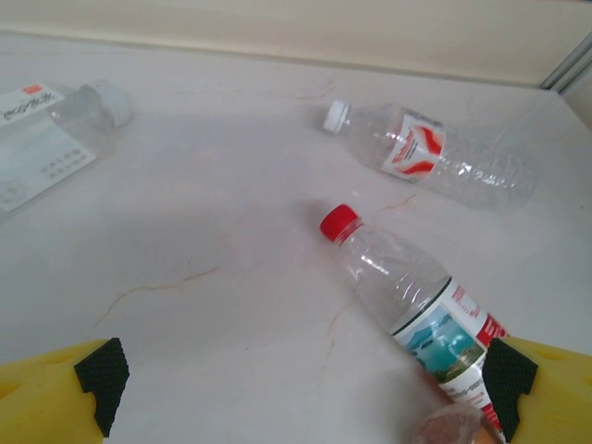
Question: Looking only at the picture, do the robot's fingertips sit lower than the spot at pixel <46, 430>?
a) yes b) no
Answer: b)

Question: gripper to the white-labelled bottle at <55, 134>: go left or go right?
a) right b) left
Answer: b)

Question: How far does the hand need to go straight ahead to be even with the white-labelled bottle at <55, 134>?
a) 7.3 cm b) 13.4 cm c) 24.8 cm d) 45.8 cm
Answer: c)

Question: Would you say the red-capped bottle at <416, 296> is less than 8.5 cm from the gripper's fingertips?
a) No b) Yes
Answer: a)

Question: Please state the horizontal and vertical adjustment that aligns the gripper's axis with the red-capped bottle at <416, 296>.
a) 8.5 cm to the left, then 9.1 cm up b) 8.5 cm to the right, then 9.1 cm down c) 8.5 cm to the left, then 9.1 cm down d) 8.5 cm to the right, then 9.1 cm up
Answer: b)

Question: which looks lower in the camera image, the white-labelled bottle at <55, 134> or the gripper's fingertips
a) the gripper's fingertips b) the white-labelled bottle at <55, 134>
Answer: a)

